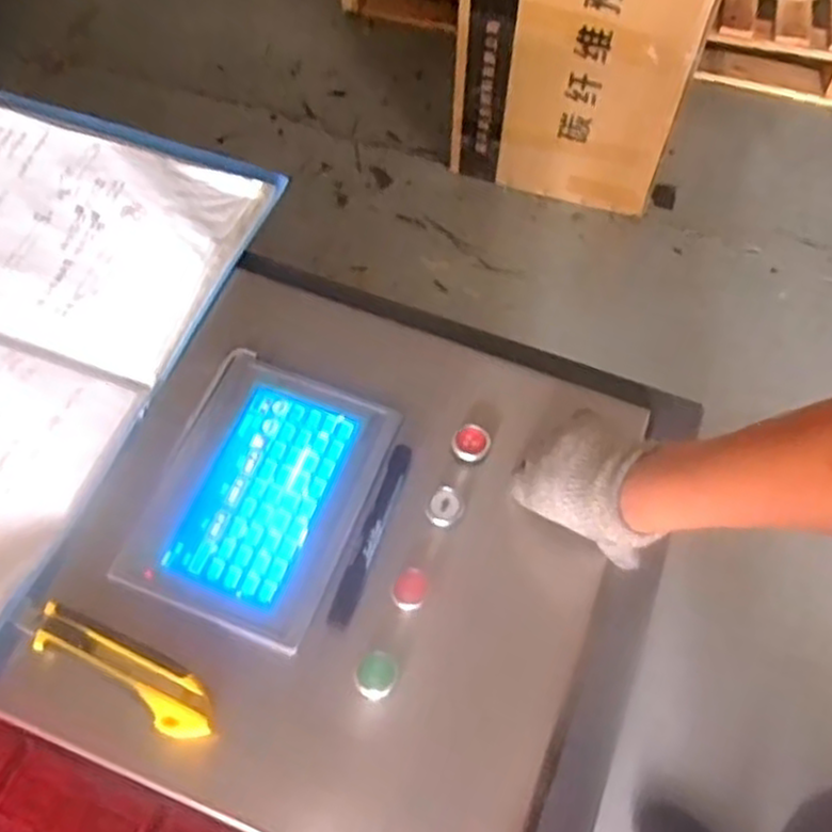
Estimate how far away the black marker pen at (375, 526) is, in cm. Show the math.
Edges: (407, 445), (335, 626)
Real size parallel to the image plane ~ 13.6 cm
Size in the image = sqrt((407 - 335)**2 + (626 - 445)**2) = 195 px
Focal length ~ 790 px
Distance from the camera = focal length * real size / size in the image = 790 * 13.6 / 195 = 55.1 cm
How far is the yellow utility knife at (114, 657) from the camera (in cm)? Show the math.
Edges: (40, 615), (214, 727)
Real size parallel to the image plane ~ 13.3 cm
Size in the image = sqrt((214 - 40)**2 + (727 - 615)**2) = 207 px
Distance from the camera = focal length * real size / size in the image = 790 * 13.3 / 207 = 50.8 cm
